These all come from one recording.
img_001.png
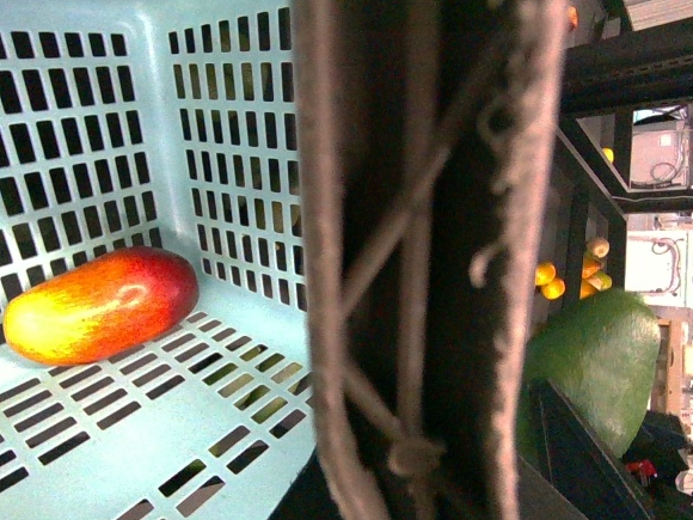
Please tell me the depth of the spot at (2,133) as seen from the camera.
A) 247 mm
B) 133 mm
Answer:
A
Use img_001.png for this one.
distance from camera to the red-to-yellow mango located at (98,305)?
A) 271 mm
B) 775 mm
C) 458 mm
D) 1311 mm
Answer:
A
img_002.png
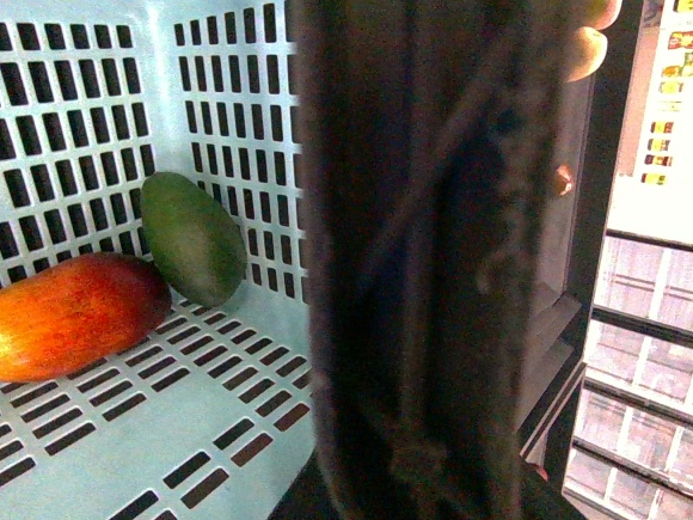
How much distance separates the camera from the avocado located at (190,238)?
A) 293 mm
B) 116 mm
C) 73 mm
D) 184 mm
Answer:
A
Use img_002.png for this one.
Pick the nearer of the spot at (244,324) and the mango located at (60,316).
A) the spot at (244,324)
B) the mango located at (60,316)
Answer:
B
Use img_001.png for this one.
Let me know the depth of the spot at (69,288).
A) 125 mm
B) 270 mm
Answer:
B
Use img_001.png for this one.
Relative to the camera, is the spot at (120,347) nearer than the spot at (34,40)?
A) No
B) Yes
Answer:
A
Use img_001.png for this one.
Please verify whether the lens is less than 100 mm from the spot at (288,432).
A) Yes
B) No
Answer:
B
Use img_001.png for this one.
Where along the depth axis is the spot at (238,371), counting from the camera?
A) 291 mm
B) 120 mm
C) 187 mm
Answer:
A
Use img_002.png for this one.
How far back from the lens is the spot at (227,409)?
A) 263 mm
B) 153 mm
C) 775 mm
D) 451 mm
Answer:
A
